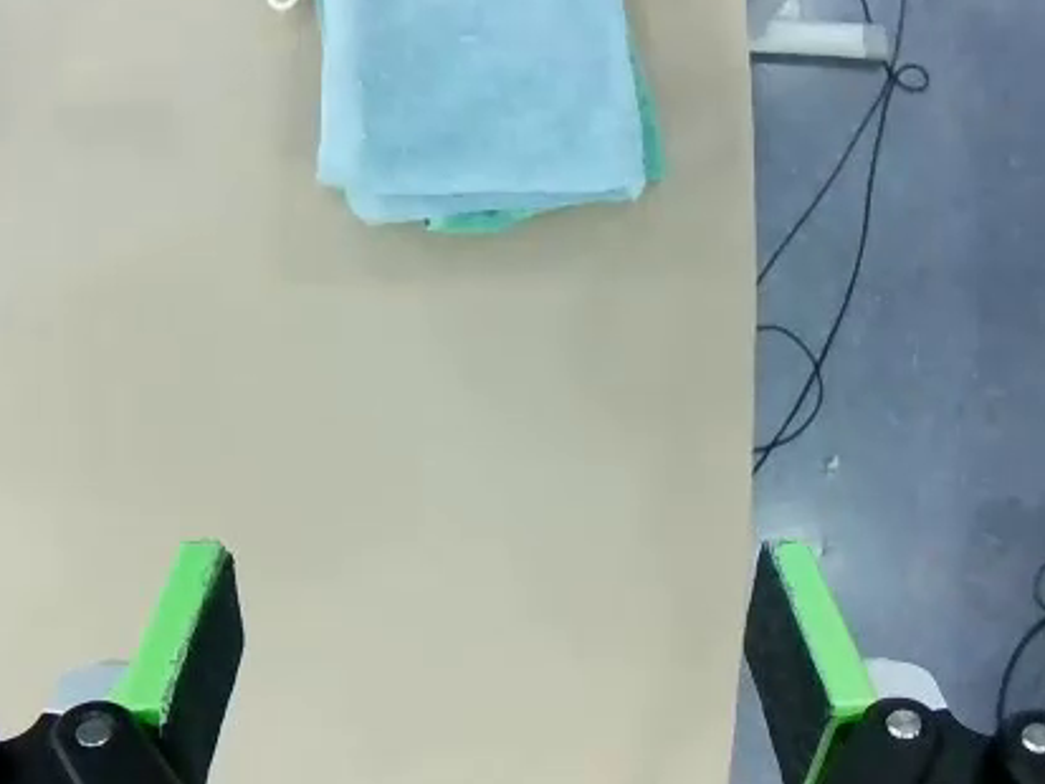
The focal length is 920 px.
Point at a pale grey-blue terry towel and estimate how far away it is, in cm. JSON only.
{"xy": [476, 61], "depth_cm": 52.2}
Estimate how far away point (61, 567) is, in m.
0.547
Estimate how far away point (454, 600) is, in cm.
53.4
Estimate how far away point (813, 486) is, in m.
1.392
